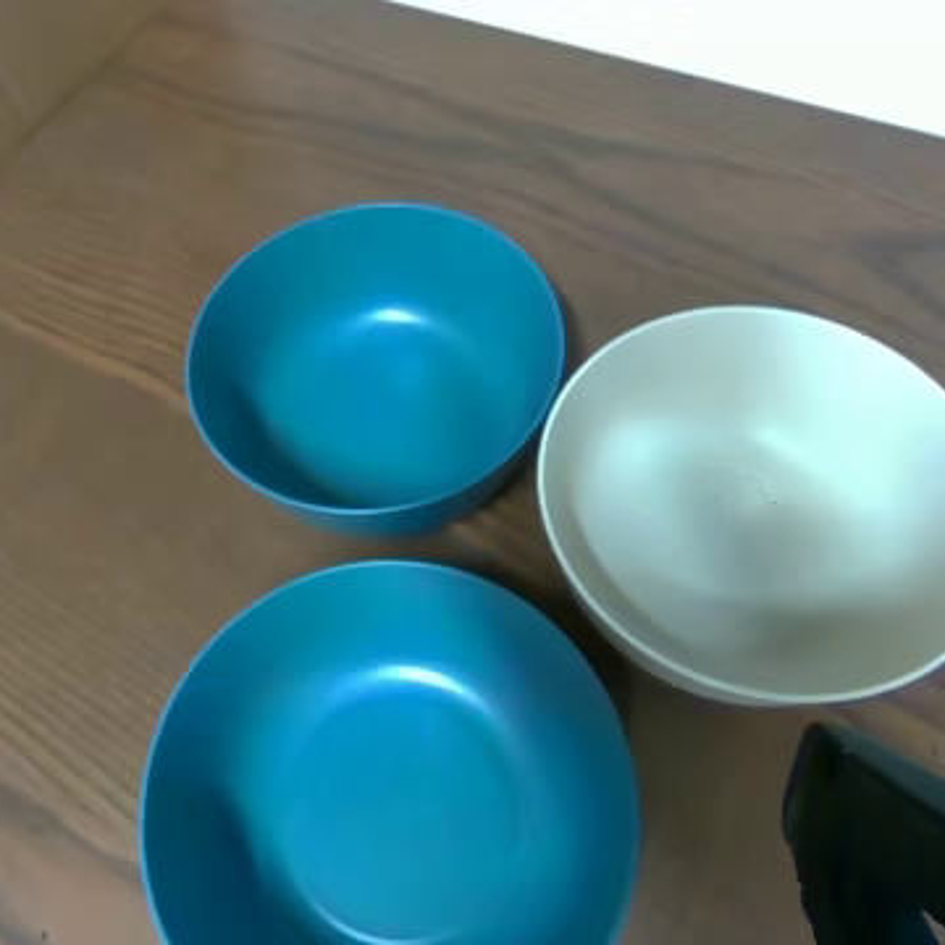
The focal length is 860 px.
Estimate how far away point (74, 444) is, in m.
0.450
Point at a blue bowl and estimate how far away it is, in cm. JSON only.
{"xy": [389, 788], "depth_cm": 34.1}
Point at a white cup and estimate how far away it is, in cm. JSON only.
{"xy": [773, 486], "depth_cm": 38.9}
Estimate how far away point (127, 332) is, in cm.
48.4
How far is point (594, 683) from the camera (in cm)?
29.5
